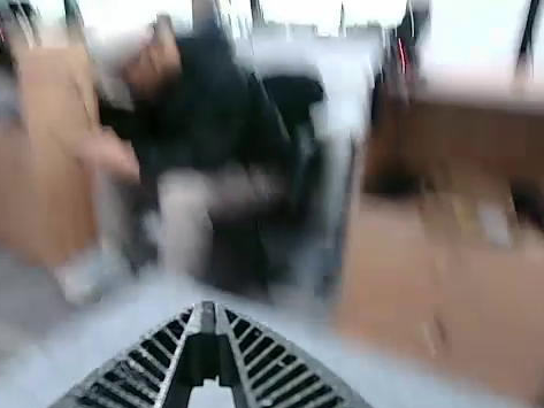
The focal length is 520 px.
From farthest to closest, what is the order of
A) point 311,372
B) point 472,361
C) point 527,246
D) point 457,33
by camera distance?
1. point 457,33
2. point 472,361
3. point 527,246
4. point 311,372

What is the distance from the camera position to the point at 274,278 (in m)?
1.641

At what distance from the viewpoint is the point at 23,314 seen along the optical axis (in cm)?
165.7

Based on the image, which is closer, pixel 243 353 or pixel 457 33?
pixel 243 353

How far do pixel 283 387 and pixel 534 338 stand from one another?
1.073 m

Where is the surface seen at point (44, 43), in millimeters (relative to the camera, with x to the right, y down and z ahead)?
(-699, -494, 1587)

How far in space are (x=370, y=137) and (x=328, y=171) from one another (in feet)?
1.722

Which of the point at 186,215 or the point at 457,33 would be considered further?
the point at 457,33

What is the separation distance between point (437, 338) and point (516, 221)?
0.296 m

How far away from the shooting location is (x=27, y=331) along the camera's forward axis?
1585mm

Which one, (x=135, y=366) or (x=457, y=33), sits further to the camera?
(x=457, y=33)

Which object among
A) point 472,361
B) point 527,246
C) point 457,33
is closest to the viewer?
point 527,246

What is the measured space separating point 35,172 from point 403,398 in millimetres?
1535

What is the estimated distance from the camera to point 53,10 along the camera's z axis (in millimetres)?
2459

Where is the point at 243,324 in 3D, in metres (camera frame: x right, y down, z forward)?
(-0.006, 0.027, 0.116)

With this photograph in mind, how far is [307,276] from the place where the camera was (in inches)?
64.99

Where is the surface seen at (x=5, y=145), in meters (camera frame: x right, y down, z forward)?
(-0.912, -0.201, 1.745)

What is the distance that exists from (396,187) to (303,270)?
1.949 ft

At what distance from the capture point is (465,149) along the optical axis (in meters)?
1.092

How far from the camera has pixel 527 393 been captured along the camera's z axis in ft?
3.536

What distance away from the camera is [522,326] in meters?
1.026

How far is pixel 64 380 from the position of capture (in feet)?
1.732

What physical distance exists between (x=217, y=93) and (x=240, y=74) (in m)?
0.072
